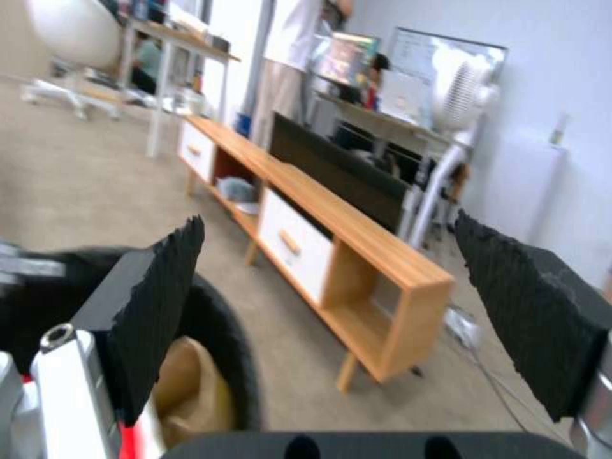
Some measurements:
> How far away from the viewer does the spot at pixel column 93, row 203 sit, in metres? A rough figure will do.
1.5 m.
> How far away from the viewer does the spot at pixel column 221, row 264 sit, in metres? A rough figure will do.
1.5 m.
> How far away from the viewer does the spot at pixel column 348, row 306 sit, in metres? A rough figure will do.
1.2 m.
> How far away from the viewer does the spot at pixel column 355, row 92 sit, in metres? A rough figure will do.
2.8 m.
